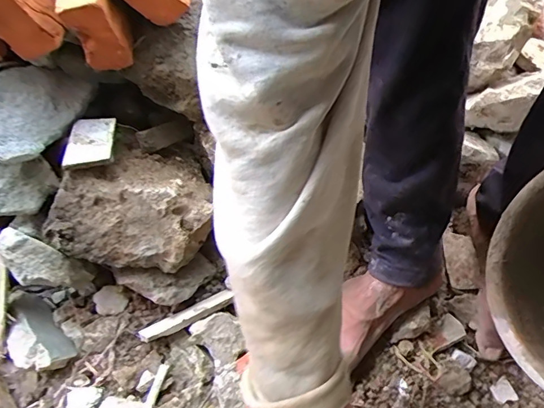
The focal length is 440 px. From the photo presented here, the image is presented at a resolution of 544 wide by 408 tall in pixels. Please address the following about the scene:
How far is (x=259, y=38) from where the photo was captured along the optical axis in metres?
0.23

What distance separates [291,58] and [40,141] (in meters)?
0.33

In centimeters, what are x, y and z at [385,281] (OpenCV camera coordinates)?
(13.4, 9.1, 51.0)

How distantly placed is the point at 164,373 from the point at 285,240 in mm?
285

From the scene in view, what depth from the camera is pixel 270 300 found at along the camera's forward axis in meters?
0.30

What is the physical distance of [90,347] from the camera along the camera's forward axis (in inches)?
19.46

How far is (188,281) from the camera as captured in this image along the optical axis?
0.52m

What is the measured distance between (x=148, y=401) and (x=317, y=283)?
0.28 m

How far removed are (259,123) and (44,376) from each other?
42.3cm

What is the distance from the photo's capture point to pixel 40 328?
50.0 cm

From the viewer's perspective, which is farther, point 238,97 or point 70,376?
point 70,376

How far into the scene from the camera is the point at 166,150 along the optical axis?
1.780 ft

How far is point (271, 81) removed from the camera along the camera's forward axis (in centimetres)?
24.3

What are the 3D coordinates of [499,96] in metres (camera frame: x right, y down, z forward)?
(0.311, -0.148, 0.581)

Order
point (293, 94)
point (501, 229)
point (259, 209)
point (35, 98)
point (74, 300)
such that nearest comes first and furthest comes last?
point (293, 94)
point (259, 209)
point (501, 229)
point (35, 98)
point (74, 300)

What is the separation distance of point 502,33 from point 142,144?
50.2 cm

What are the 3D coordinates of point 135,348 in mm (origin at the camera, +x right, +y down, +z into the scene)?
(-151, 161, 504)

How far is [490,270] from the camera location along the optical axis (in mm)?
412

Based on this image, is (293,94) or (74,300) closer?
(293,94)

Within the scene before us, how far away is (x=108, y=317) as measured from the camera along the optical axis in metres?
0.51

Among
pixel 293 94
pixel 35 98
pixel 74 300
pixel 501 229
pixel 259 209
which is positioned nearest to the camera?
pixel 293 94

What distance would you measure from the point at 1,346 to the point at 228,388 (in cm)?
26.2

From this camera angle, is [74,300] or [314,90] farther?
[74,300]
